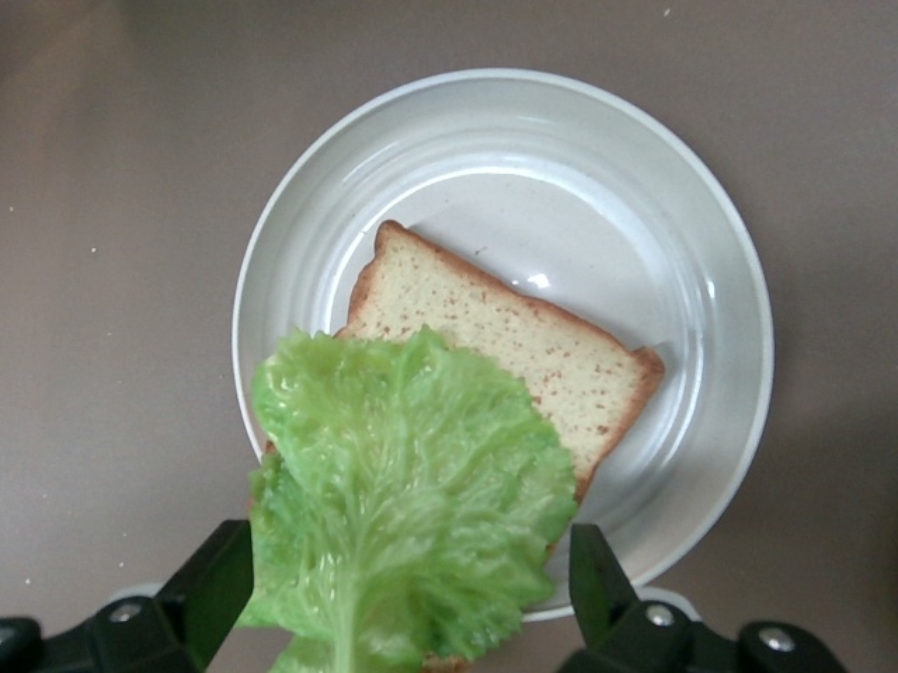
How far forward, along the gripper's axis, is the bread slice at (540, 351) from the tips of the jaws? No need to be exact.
~3 centimeters
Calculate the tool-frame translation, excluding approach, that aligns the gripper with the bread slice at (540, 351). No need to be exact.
right 4 centimeters and up 5 centimeters
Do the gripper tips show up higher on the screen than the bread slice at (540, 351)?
no
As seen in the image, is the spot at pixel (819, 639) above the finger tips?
no
